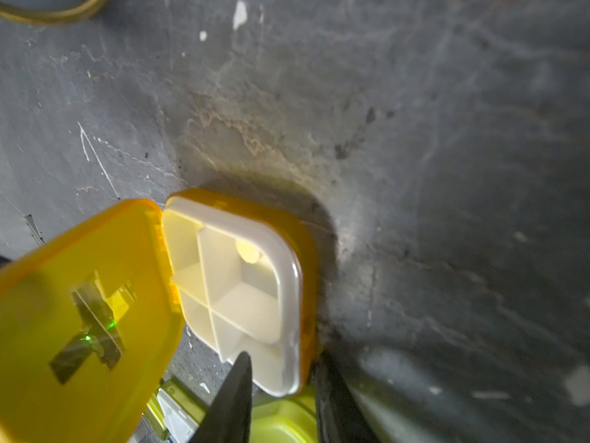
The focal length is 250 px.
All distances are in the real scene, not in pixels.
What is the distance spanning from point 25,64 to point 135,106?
0.537 feet

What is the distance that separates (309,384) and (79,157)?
0.218 meters

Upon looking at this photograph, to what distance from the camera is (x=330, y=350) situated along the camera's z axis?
95 mm

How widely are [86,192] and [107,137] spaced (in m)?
0.087

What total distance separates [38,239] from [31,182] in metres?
0.237

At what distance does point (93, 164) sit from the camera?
17.2 centimetres

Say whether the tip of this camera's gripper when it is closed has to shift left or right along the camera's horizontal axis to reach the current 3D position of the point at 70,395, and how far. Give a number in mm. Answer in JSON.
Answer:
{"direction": "left", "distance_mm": 66}

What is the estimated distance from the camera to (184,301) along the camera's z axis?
0.351 ft

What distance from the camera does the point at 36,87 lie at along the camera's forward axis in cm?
18.7

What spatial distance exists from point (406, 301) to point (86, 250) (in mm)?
101

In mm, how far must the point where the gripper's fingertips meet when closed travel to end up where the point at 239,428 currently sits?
29

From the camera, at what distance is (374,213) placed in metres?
0.067

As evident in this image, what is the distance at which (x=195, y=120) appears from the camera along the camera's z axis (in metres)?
0.095

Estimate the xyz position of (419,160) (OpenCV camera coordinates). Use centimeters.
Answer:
(2.8, -1.3, 5.7)

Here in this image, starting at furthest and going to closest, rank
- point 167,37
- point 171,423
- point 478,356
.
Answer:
point 171,423 → point 167,37 → point 478,356

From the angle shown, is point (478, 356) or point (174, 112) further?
point (174, 112)

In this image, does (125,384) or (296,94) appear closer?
(296,94)

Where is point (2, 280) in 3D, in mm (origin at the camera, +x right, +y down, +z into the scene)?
(-77, 14, 62)

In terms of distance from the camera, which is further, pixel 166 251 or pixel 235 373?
pixel 166 251

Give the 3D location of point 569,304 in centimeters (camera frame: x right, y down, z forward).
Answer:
(5.4, 1.5, 5.1)

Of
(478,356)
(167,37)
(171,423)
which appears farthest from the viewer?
(171,423)

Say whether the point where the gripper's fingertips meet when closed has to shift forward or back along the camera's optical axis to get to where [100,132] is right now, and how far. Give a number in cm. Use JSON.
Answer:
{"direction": "forward", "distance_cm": 5.3}

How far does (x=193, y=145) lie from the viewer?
0.101 m

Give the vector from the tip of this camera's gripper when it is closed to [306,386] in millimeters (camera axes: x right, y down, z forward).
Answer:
(7, 12, 6)

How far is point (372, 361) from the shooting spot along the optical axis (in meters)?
0.085

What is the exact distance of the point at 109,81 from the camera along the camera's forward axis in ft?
0.400
